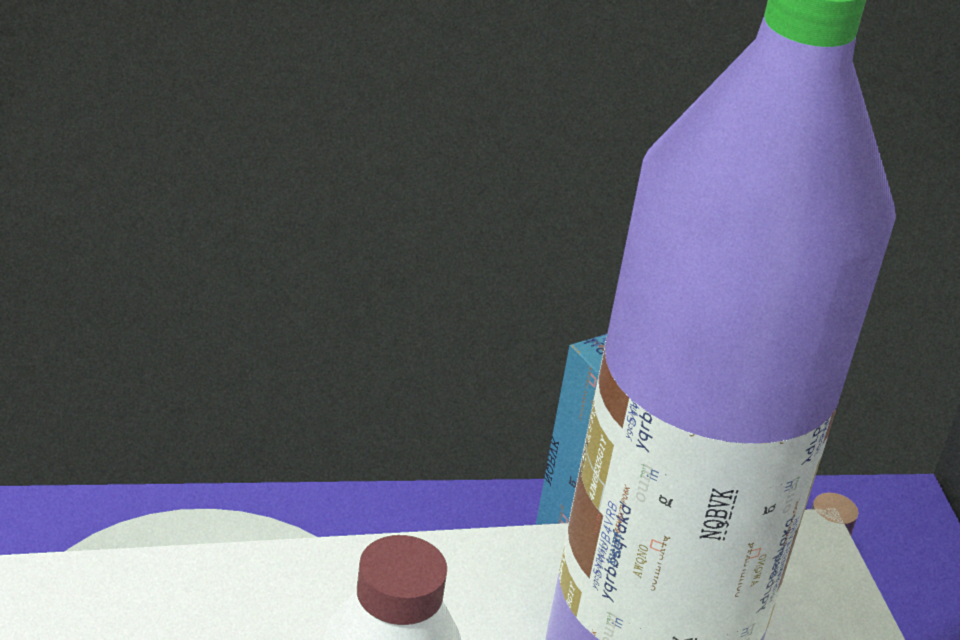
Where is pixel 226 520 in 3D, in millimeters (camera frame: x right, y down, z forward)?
(-151, 119, 1038)

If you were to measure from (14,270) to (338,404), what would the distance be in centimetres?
48.7

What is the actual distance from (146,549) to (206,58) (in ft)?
6.972

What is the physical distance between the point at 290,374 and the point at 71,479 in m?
0.321

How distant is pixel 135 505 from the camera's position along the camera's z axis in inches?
41.75

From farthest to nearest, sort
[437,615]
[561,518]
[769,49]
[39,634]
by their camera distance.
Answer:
[561,518] > [39,634] > [437,615] > [769,49]

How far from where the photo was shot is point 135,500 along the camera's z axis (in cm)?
106.4

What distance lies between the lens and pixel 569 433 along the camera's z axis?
0.969 metres

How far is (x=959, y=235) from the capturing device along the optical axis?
8.629 ft

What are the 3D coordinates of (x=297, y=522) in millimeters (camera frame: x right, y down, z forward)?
(-112, 124, 1066)

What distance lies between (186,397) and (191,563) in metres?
1.388

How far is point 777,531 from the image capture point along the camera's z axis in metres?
0.645

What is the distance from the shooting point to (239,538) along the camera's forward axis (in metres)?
1.031

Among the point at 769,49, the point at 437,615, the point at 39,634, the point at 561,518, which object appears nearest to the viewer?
the point at 769,49

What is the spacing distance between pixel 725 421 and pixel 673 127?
103 millimetres

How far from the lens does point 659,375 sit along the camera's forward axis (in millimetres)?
605

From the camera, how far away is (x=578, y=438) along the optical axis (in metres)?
0.962

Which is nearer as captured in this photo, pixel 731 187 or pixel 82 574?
pixel 731 187

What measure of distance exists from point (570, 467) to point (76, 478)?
112.6 cm

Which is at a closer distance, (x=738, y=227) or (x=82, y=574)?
(x=738, y=227)

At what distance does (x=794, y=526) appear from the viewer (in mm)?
656

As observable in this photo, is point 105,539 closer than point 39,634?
No

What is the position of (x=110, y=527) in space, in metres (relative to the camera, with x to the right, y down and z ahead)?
(-0.216, 0.122, 1.020)
